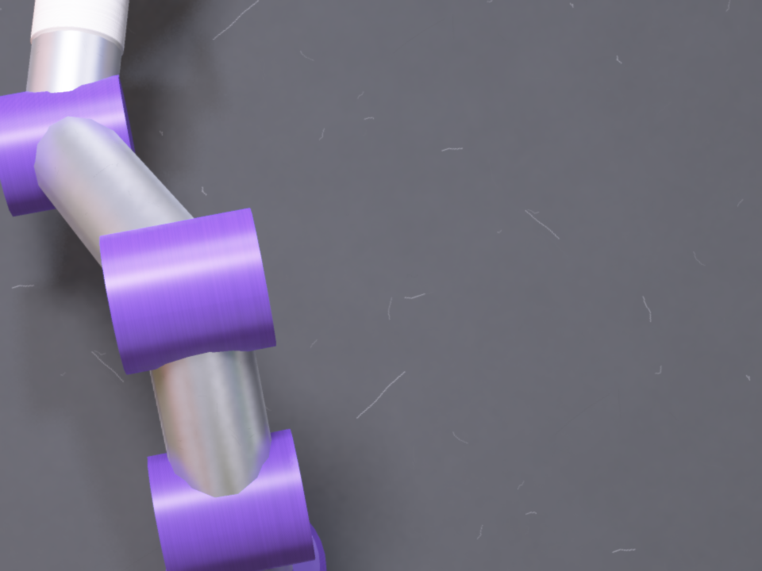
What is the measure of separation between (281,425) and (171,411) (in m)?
0.25

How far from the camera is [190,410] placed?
1143mm

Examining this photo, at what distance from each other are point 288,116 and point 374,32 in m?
0.10

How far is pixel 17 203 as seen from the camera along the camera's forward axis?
131.8 cm

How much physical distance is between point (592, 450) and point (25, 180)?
1.393 ft

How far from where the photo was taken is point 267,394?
1400mm

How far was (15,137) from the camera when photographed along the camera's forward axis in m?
1.30

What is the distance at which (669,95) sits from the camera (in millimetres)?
1499

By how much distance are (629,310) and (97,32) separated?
418 millimetres

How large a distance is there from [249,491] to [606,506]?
304 millimetres

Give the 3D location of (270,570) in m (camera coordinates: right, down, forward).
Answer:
(-0.068, 0.176, 1.239)

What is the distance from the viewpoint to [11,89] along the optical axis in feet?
4.94

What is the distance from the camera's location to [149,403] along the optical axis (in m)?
1.40

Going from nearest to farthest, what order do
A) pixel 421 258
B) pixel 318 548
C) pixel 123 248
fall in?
pixel 123 248 → pixel 318 548 → pixel 421 258

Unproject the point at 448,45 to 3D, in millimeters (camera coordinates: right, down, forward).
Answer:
(51, -182, 1520)

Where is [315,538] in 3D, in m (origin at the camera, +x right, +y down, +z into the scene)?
(-0.043, 0.166, 1.320)

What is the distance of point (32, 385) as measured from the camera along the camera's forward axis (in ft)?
4.61

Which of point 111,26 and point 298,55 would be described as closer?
point 111,26

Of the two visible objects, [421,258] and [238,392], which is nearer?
[238,392]

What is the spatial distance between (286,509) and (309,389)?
242 millimetres

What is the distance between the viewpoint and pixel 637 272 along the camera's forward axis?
56.59 inches

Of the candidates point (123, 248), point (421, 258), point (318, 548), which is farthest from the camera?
point (421, 258)
